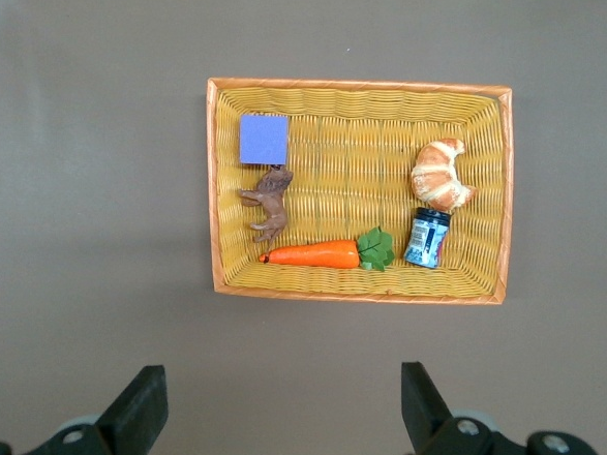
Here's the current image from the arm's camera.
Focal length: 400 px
distance camera point (397, 441)
Measure in cm.
60.8
Measure the straight-line distance from point (312, 193) to point (181, 343). Measure in cm.
30.1
What's the depth of point (299, 28) in this frame, in cm?
56.5
Along the viewing direction, how far away is point (312, 193), in cm?
58.3
So how far is point (397, 441) from point (23, 373), in cm?
58.5
